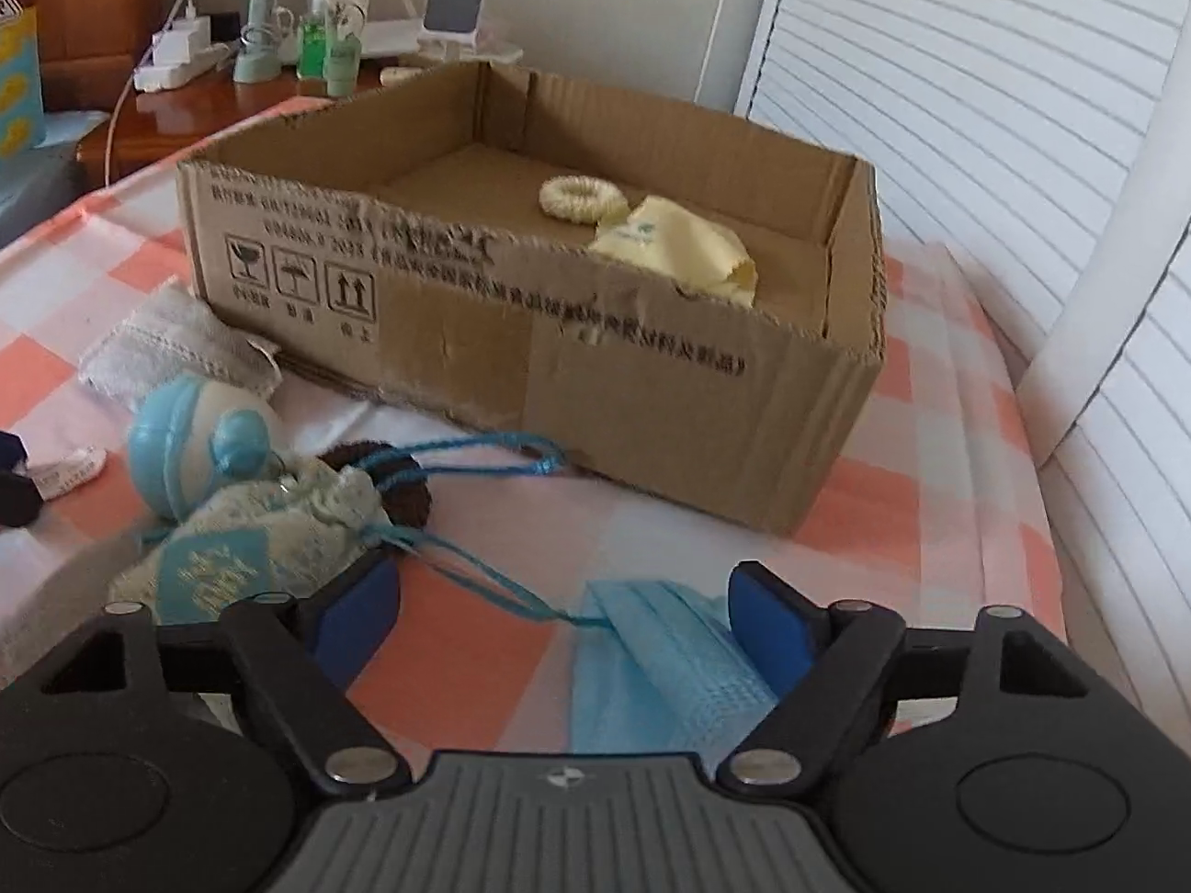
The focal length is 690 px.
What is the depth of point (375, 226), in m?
0.201
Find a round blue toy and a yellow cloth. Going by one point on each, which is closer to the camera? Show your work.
Round blue toy: pixel (198, 435), depth ≈ 16.8 cm
Yellow cloth: pixel (662, 236), depth ≈ 30.9 cm
Comparison: 16.8 < 30.9
Answer: round blue toy
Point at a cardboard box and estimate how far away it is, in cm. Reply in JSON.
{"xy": [376, 232], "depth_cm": 20.1}
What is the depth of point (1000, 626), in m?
0.078
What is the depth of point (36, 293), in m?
0.268
